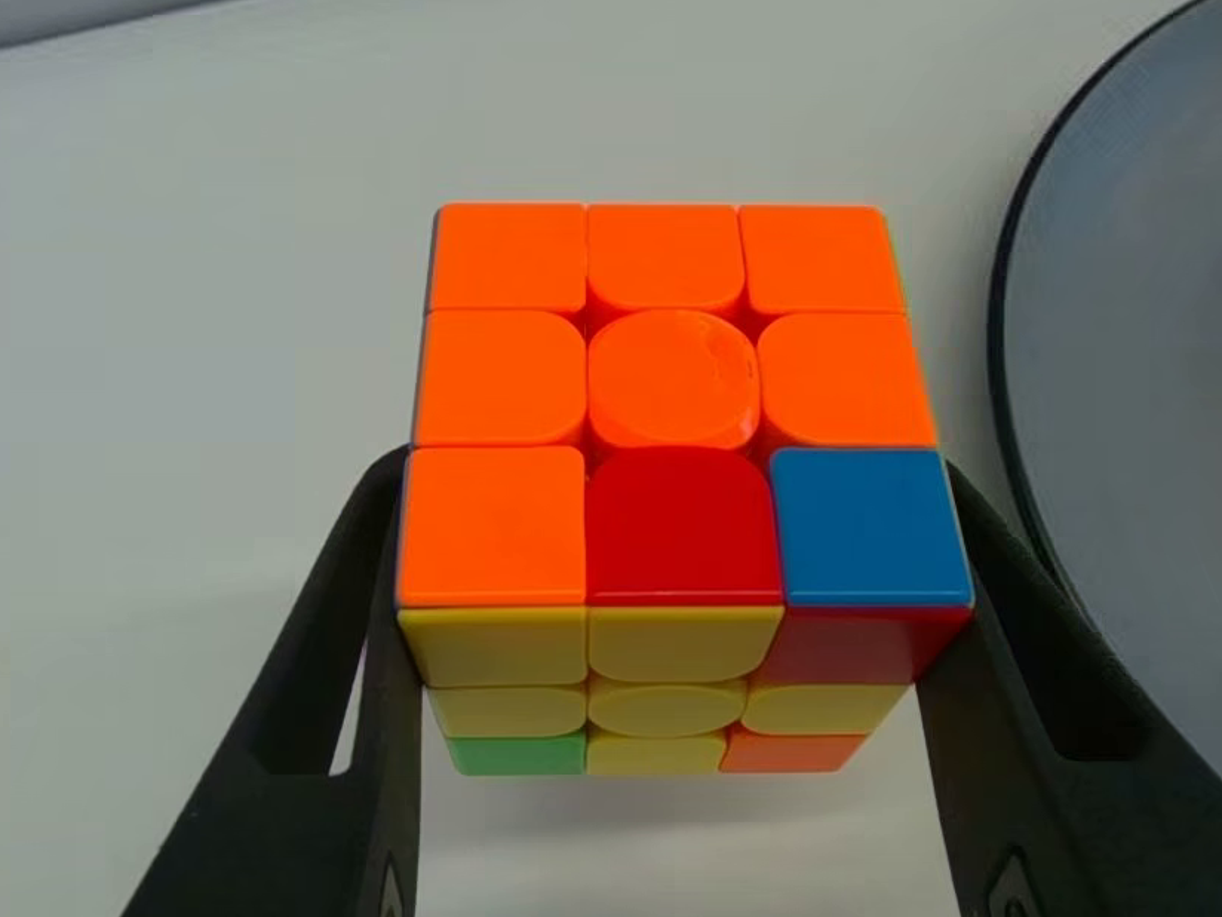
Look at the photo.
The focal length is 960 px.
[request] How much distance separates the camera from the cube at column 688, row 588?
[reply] 0.098 meters.
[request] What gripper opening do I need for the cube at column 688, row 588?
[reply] 0.059 meters.
